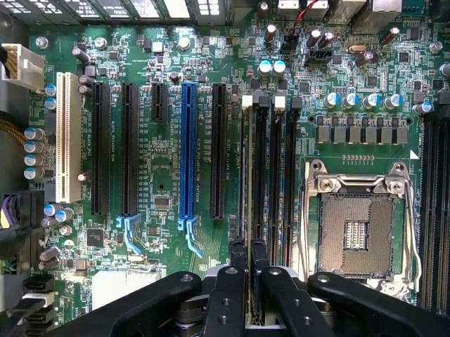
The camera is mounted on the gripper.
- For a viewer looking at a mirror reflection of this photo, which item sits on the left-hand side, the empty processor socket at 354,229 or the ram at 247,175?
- the empty processor socket
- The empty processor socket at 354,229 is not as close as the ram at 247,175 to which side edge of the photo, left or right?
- left
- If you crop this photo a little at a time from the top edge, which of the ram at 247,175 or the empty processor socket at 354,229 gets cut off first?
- the ram
